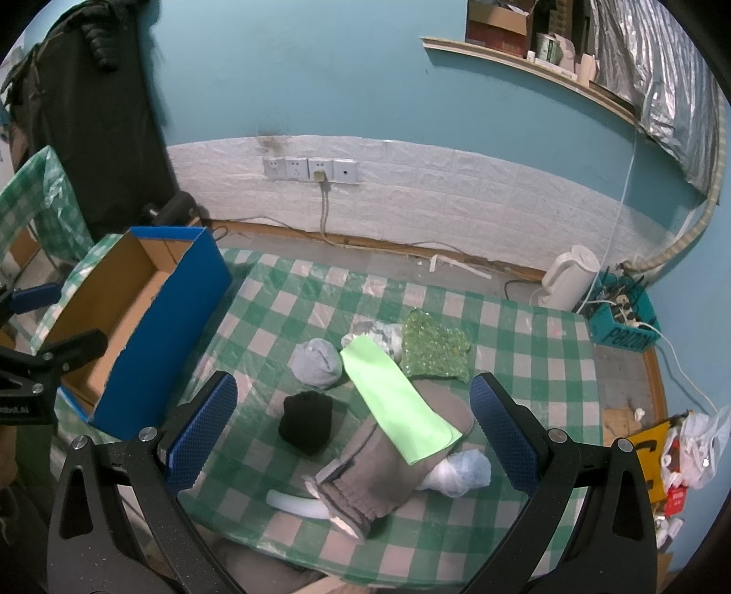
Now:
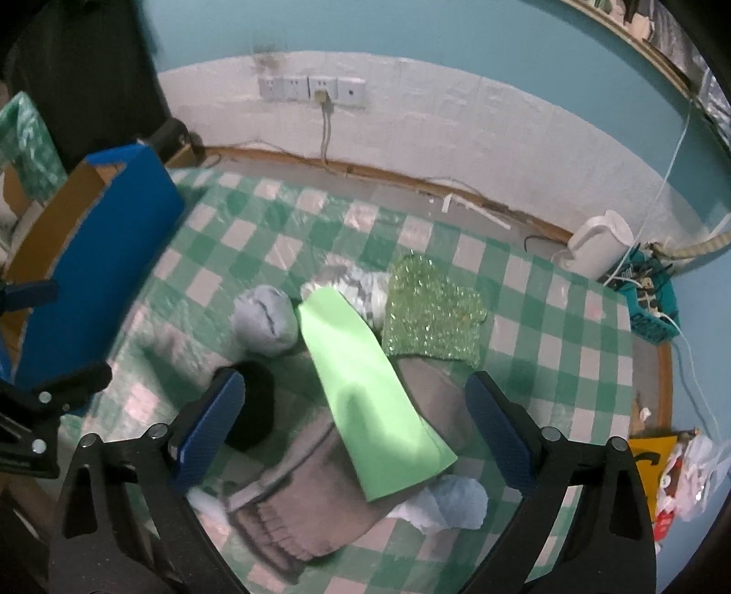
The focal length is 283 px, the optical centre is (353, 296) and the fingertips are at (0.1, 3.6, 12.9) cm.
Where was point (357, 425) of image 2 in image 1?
[393, 421]
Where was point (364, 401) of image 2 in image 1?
[395, 406]
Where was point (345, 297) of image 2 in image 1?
[375, 342]
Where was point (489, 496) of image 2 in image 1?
[491, 464]
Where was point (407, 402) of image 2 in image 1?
[425, 405]
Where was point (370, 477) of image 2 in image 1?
[408, 451]
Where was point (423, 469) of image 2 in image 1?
[441, 443]
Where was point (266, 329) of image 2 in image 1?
[324, 367]
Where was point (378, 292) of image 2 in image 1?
[395, 337]
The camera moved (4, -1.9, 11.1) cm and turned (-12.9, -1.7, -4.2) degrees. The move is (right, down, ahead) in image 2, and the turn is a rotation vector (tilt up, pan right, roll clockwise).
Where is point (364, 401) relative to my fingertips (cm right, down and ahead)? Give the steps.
In image 1: (395, 406)
Lens distortion: too large to triangulate
Depth ≈ 19.0 cm
Right of the camera ≈ 0.7 cm
Down from the camera ≈ 7.4 cm
Offset = (right, down, depth) - fingertips = (0.7, 7.4, 19.0) - (0.1, 3.6, 12.9) = (0.6, 3.8, 6.1) cm
Between the fingers? no
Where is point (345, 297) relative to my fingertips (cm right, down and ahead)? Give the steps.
In image 1: (375, 342)
Lens distortion: small
Without the rotation = (375, 342) rotated by (12.9, 1.7, 4.2) degrees = (382, 280)
Shift in x = 382 - 345 = 37 px
Pixels from centre = 382 - 353 = 29 px
Depth = (focal length * move right - pixels from centre * move ahead) / shift = (283 * 4 - 29 * 11.1) / 37 = (1132 - 321.9) / 37 = 810.1 / 37 = 21.9 cm
Right of the camera = (x - centre x) * depth / focal length = (345 - 353) * 21.9 / 283 = -0.6 cm
Down from the camera = (y - centre y) * depth / focal length = (297 - 296) * 21.9 / 283 = 0.1 cm
Offset = (right, down, depth) - fingertips = (-0.6, 0.1, 21.9) - (0.1, 3.6, 12.9) = (-0.7, -3.5, 9.0) cm
Between the fingers? no
